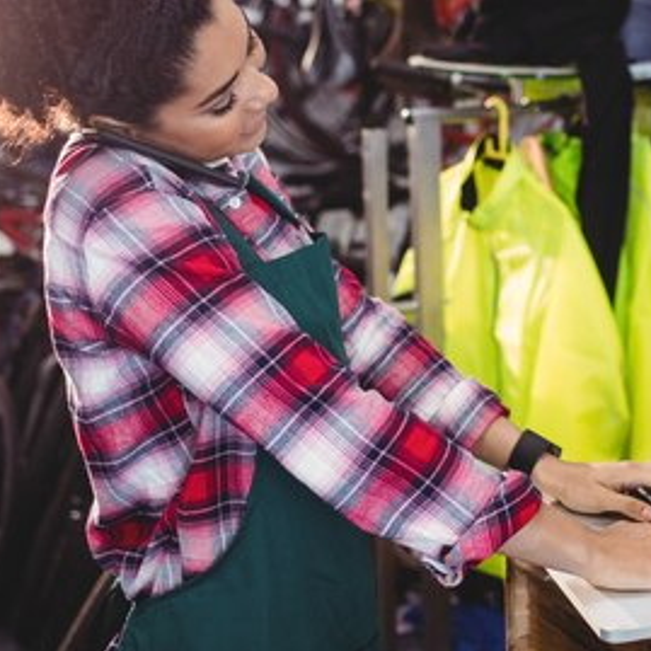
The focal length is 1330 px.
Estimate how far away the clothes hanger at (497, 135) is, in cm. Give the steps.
Edge pixels: (502, 97), (502, 165)
Physical size ≈ 12.3 cm
Apparent size = 165 - 97 = 68 px
Distance = focal length · physical size / apparent size = 1330 · 12.3 / 68 = 240.6 cm
